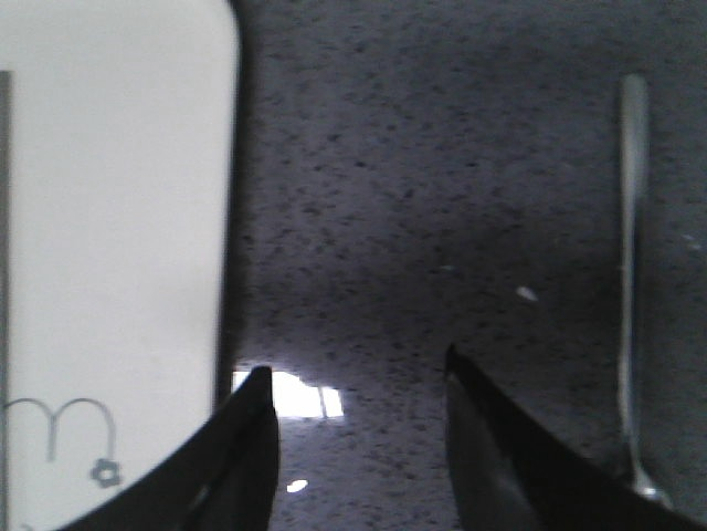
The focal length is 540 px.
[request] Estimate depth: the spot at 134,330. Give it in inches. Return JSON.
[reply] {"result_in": 8}
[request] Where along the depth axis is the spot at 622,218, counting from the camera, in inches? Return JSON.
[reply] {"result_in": 8}
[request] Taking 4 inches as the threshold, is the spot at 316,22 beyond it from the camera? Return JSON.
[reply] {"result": true}
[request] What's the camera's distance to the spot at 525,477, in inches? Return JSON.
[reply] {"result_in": 3}
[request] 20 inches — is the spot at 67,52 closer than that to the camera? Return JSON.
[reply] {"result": true}
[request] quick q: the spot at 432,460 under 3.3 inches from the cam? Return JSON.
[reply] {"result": false}
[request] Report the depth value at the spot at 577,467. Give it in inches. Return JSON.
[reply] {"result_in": 3}
